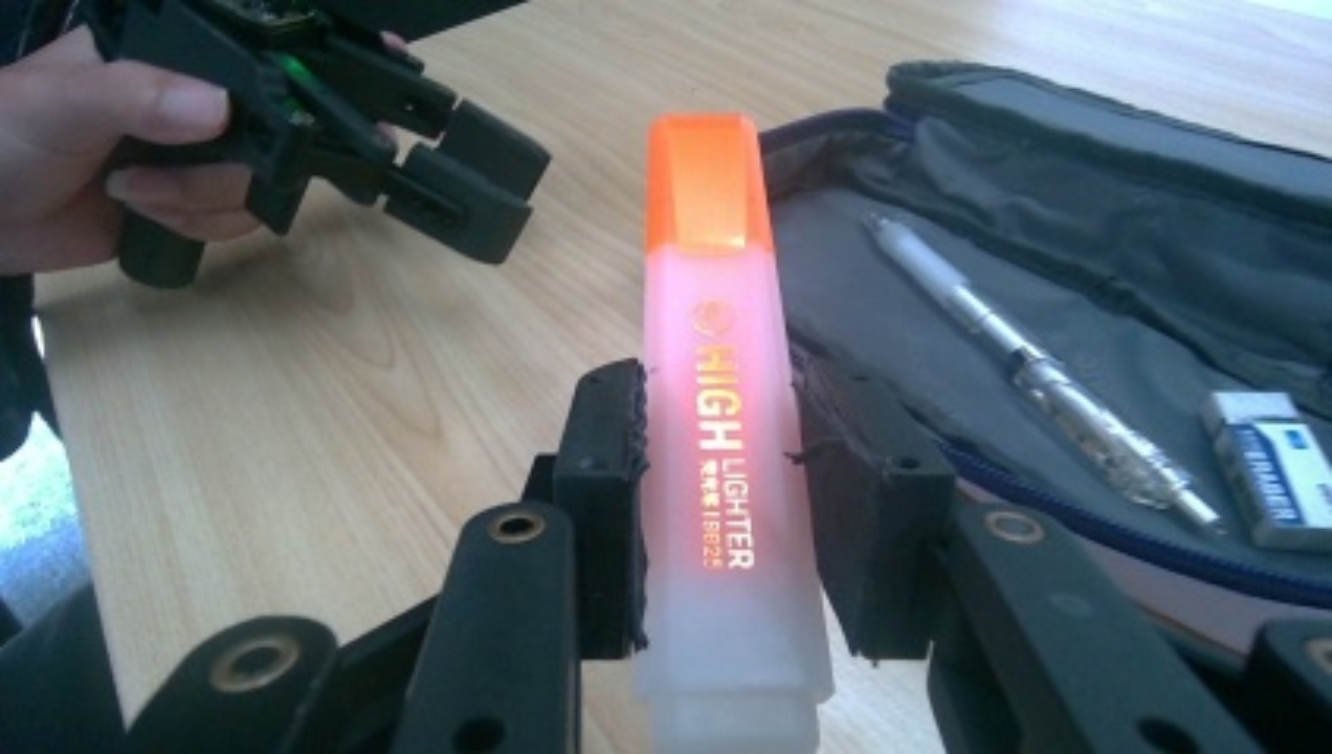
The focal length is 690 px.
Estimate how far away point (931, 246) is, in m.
0.250
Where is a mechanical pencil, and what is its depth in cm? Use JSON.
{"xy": [1038, 369], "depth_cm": 20.1}
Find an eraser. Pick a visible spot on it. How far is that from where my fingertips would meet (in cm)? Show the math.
Where the fingertips would meet: at (718, 416), depth ≈ 11.2 cm
Eraser: at (1273, 472), depth ≈ 16.9 cm
Ahead = object depth − fingertip depth = 16.9 − 11.2 = 5.7 cm
Right of the fingertips ≈ 14.3 cm
Down from the fingertips ≈ 1.8 cm
Straight-line distance = √(ahead² + right² + down²) = √(5.7² + 14.3² + 1.8²) = 15.5 cm
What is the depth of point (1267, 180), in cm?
20.6
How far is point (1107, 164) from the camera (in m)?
0.230
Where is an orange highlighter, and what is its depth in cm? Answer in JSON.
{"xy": [720, 457], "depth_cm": 9.2}
